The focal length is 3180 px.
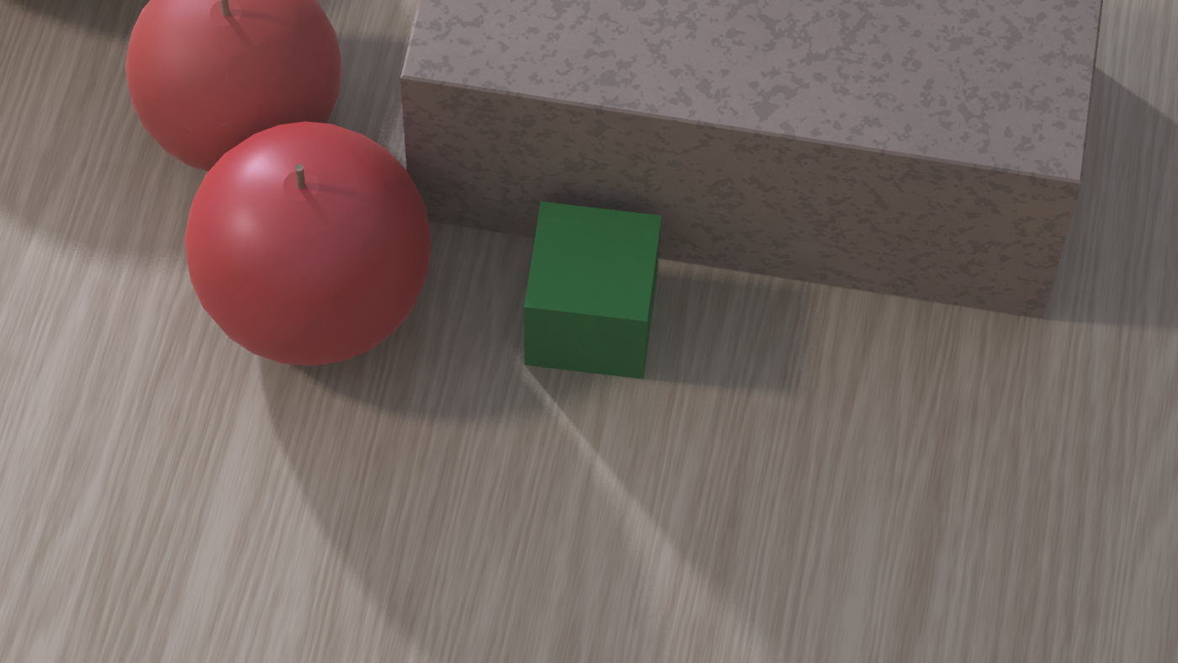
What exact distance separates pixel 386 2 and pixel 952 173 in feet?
0.730

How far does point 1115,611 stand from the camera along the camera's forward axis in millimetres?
964

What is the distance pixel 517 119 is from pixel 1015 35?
0.153m

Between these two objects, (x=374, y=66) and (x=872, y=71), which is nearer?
(x=872, y=71)

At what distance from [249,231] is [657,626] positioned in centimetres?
17.1

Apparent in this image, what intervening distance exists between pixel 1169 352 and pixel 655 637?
191mm

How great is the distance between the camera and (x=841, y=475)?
3.232 ft

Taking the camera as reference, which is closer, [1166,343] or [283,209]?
[283,209]

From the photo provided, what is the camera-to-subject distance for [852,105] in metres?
0.951

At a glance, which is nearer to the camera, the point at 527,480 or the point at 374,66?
the point at 527,480

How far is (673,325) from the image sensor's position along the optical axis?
3.313 ft

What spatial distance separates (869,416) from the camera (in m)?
0.995

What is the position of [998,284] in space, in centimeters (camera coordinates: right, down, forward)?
(12.9, -1.5, 99.8)

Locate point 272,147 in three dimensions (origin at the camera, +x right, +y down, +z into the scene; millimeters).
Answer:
(-96, -56, 961)

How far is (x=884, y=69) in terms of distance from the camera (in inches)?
37.68

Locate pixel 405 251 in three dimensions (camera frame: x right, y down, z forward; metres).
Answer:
(-0.056, -0.024, 0.961)

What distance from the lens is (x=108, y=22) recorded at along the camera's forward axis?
106.2 centimetres

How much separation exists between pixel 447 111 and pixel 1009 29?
172 millimetres

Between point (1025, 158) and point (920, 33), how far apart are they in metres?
0.053

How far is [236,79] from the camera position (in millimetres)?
983

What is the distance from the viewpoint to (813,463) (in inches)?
38.86
